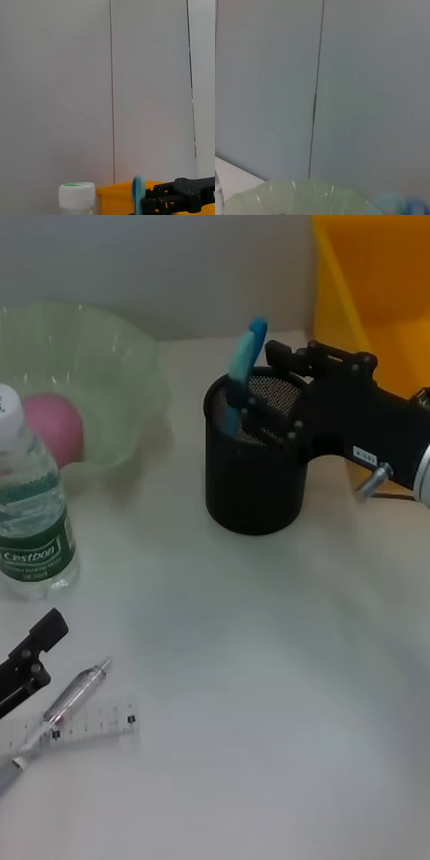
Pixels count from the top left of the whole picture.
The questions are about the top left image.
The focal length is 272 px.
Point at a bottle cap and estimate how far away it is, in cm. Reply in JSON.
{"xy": [76, 190], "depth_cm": 23.7}
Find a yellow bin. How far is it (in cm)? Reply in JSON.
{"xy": [117, 194], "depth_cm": 55.1}
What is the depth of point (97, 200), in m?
0.585
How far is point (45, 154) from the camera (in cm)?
49.9
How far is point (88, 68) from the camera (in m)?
0.604
